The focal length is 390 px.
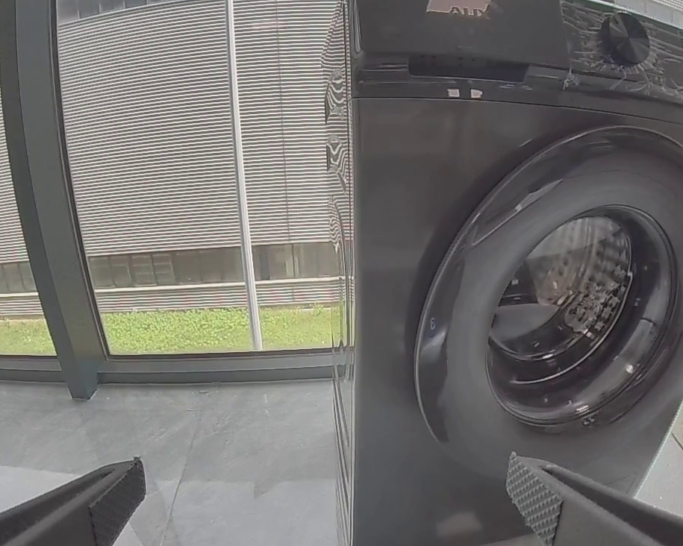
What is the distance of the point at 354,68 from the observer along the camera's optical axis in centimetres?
32.0

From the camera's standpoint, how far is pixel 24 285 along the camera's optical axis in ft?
3.328

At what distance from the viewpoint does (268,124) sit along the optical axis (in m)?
0.952

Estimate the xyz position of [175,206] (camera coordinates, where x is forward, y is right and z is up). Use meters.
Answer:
(0.998, -0.452, 0.182)

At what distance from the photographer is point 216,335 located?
3.759 ft

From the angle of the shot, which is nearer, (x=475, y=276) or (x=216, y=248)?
(x=475, y=276)

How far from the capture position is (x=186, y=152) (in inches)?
37.47

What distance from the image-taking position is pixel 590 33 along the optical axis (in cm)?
32.0

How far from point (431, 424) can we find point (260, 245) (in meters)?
0.752

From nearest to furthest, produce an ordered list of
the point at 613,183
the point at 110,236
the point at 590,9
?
the point at 590,9 < the point at 613,183 < the point at 110,236

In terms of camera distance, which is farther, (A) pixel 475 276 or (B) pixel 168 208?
(B) pixel 168 208

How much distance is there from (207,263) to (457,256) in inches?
33.29

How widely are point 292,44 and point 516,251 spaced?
0.800m

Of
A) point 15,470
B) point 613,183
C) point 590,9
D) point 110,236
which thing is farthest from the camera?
point 110,236

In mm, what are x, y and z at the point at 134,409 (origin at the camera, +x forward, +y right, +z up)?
(970, -577, -389)

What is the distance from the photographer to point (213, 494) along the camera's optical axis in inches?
28.45

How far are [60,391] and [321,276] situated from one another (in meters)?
0.903

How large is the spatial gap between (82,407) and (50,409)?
0.110 meters

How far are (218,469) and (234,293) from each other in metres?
0.497

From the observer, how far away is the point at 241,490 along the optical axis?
73.9cm

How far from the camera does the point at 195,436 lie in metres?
0.888

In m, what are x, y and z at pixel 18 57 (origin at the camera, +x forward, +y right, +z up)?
(0.664, -0.761, 0.518)

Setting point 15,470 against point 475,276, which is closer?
point 475,276
